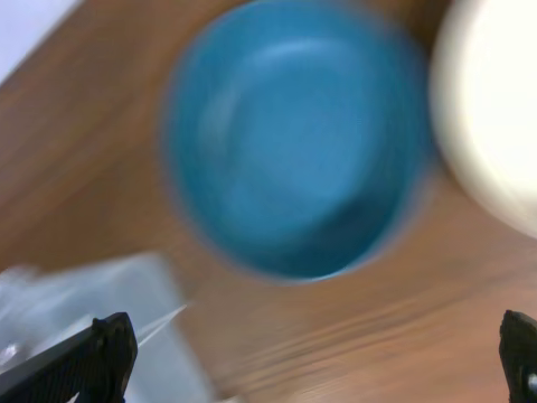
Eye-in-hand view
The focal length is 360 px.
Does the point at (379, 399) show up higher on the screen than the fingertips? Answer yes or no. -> no
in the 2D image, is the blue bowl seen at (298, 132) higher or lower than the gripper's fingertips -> higher
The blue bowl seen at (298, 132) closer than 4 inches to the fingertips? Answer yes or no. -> no
